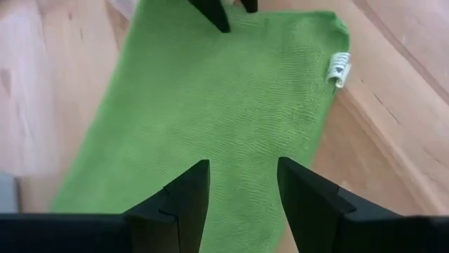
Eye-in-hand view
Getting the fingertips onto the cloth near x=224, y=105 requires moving 0.01 m to the left, 0.01 m up and 0.08 m forward.
